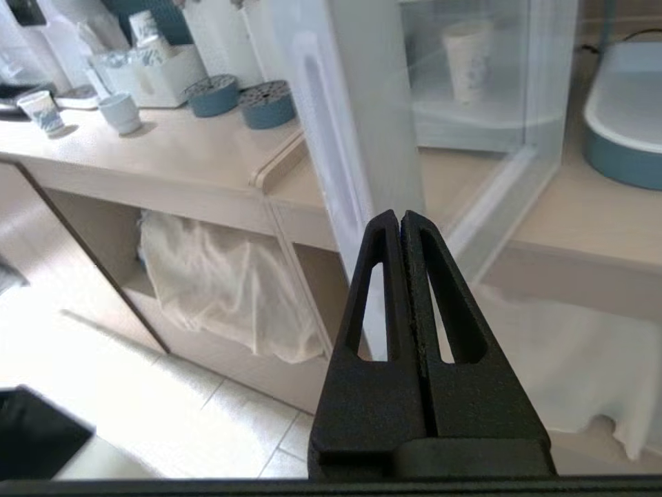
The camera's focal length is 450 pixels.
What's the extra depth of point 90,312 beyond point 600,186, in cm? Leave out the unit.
132.1
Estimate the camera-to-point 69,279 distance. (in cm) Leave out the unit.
166.5
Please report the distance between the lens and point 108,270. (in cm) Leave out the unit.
143.7
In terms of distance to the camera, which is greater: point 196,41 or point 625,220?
point 196,41
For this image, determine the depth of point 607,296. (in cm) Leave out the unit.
49.9
